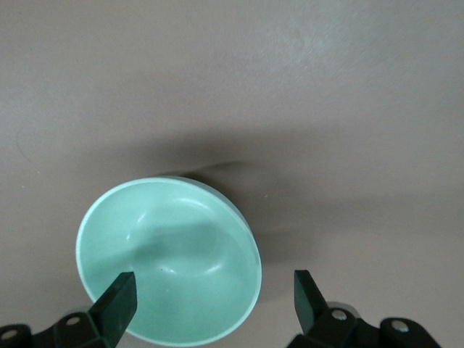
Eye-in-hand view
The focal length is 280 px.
left or right for the green bowl at 171,230 left
How far does the hand need to go straight ahead to be even with the green bowl at 171,230, in inches? around 3.0 inches
